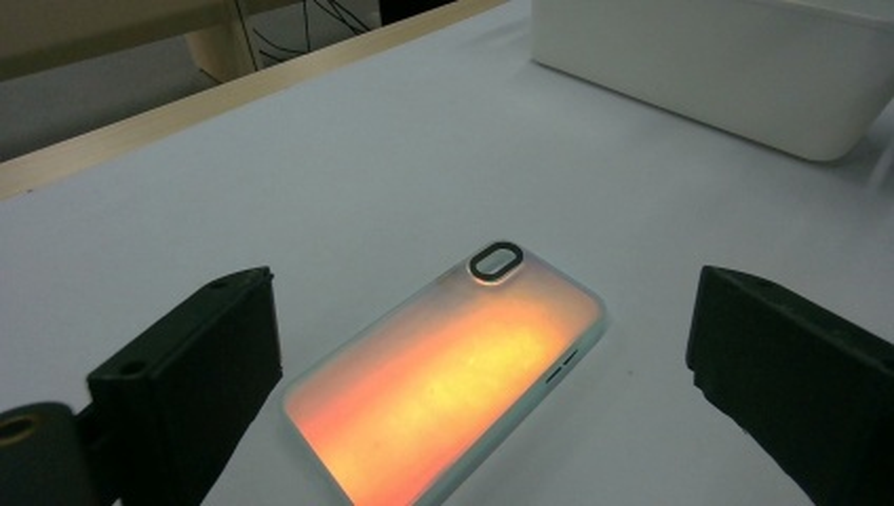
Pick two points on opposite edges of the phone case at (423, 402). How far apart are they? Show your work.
True span ~ 14.8 cm
Endpoints: (329, 471), (581, 287)
Span in pixels = sqrt((581 - 329)**2 + (471 - 287)**2) = 312 px
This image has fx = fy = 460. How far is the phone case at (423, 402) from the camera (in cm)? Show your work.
Distance = focal length * true span / span in pixels = 460 * 14.8 / 312 = 21.8 cm
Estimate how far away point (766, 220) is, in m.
0.28
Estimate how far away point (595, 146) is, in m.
0.34
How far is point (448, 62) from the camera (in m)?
0.45
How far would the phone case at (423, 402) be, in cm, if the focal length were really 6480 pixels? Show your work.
Distance = focal length * true span / span in pixels = 6480 * 14.8 / 312 = 307.4 cm
